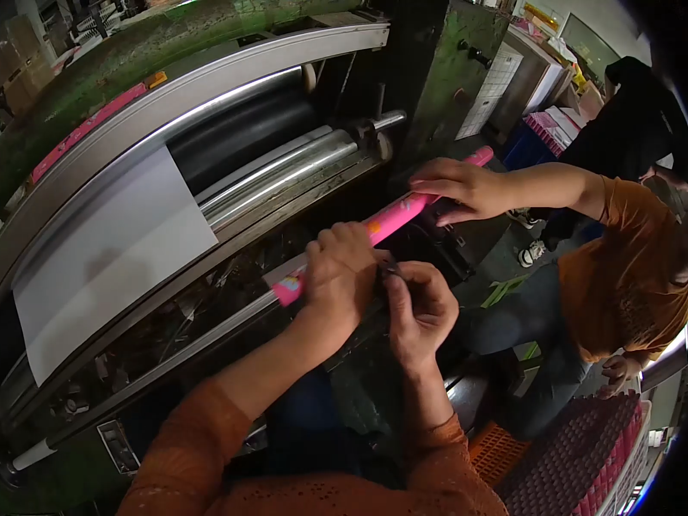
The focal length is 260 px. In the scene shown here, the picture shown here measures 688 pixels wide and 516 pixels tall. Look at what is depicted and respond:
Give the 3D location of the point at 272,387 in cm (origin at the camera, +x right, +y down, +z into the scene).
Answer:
(-7.2, 13.7, 24.7)

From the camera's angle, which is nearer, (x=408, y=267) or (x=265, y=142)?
(x=408, y=267)

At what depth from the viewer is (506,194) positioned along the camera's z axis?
314 millimetres

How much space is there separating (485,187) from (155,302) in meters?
0.462

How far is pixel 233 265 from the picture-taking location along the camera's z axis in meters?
0.907

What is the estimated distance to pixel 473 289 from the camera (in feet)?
4.219

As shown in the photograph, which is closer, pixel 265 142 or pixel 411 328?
pixel 411 328

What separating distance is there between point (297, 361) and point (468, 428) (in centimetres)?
86.8

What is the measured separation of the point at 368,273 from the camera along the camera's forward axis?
0.949ft

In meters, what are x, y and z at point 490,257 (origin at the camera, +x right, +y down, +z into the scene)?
(0.837, -0.006, 1.328)

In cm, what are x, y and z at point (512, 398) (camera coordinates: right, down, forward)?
(72.2, 56.5, 81.2)

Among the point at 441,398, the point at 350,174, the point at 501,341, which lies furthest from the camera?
the point at 501,341

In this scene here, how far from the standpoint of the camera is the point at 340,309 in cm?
26.8

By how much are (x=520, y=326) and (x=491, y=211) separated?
500 mm

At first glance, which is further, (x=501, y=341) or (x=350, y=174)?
(x=501, y=341)

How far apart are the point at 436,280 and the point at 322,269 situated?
4.48 inches

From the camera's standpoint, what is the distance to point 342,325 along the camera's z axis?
0.272 meters

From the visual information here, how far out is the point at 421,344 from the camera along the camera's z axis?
24.4 centimetres

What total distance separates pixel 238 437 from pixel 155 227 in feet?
0.970

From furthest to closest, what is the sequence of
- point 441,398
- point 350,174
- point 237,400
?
point 350,174 → point 441,398 → point 237,400

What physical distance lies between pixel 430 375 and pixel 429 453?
146 millimetres

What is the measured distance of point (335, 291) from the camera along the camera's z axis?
26.9 centimetres

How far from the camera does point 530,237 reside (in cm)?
134.6
